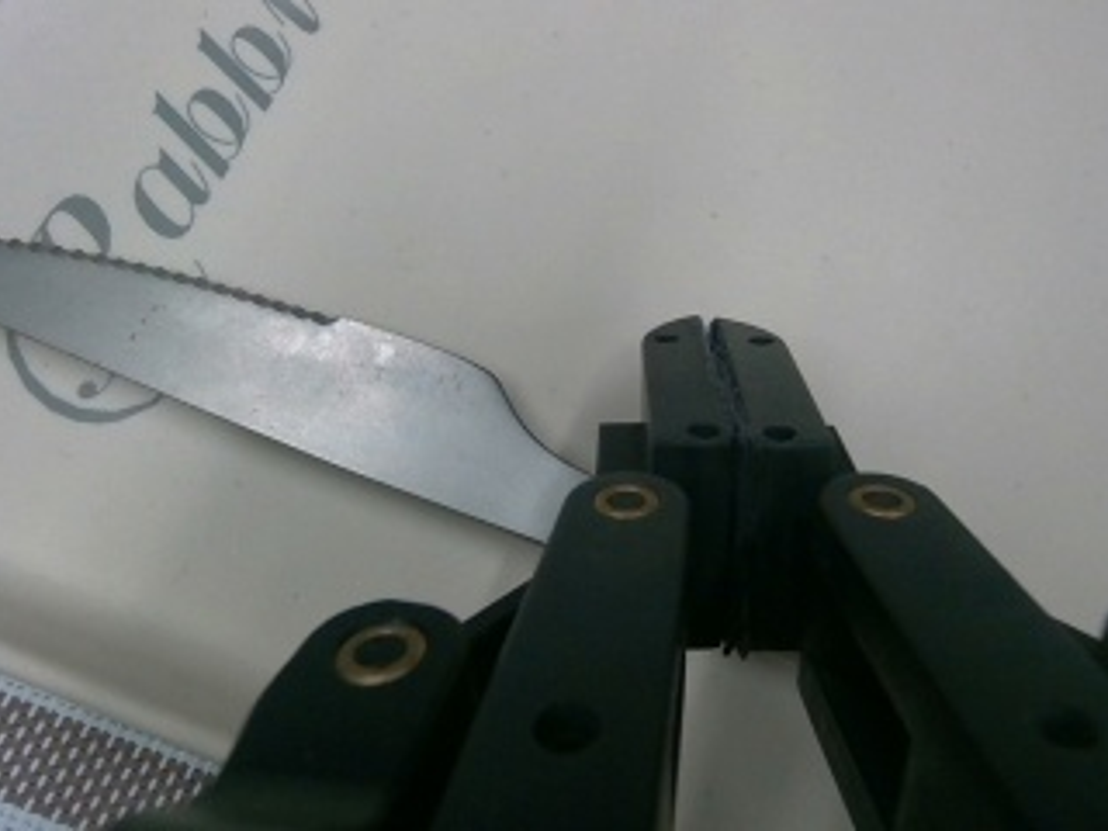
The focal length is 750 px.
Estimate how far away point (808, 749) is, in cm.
10.1
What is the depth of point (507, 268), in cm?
11.7
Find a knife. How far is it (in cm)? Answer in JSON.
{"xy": [372, 399], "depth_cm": 11.0}
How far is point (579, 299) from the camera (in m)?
0.116
